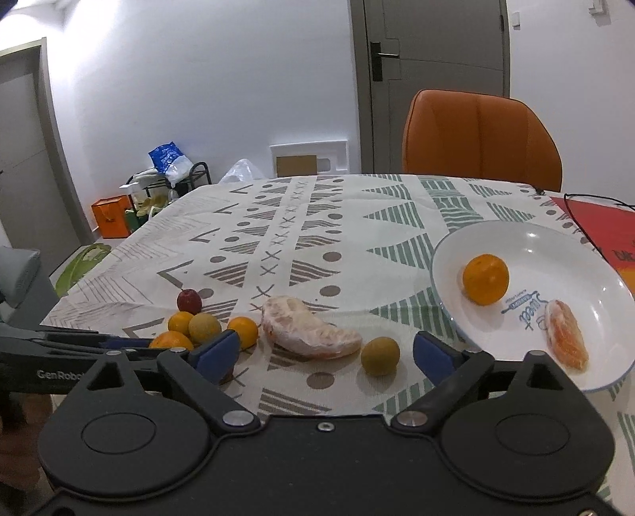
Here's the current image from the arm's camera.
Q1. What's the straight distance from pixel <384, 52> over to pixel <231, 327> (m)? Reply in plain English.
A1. They're about 1.64 meters apart.

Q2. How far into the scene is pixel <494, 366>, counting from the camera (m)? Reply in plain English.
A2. Pixel <494, 366> sits about 0.08 meters away.

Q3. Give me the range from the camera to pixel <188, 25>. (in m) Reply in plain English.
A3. Somewhere near 1.25 meters.

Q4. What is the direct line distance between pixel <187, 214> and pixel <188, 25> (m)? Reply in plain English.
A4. Around 1.72 meters.

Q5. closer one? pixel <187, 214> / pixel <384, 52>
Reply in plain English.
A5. Closer: pixel <187, 214>

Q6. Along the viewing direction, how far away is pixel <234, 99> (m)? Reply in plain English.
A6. The camera is 1.54 meters from pixel <234, 99>.

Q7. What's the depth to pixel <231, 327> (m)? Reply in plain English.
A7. It's roughly 0.21 meters from the lens.

